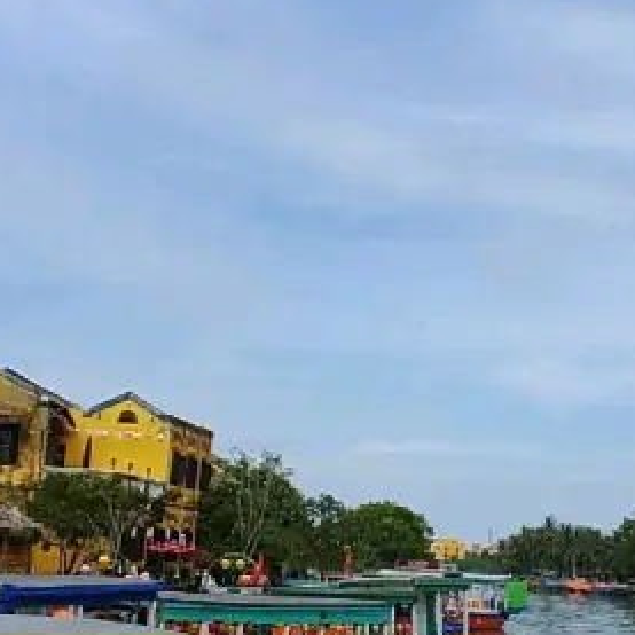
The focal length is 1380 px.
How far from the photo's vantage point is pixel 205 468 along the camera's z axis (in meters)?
54.8

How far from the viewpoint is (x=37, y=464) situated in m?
46.6

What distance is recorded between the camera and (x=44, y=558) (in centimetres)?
4521

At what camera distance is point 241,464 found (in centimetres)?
5255

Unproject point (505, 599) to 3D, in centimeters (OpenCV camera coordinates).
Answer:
(699, 1051, 5152)

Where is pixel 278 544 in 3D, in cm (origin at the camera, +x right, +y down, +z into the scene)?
(-149, 860, 5219)

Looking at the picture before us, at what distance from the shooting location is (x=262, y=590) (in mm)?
26791

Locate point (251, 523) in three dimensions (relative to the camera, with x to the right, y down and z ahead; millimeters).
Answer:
(-2484, 7690, 51307)

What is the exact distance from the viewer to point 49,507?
41.0m

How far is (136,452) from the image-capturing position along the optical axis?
49.8m

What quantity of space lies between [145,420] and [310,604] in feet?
98.2

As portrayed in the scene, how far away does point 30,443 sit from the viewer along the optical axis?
46.8m

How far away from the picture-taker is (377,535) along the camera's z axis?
73.2 m

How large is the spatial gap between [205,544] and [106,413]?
6.62m
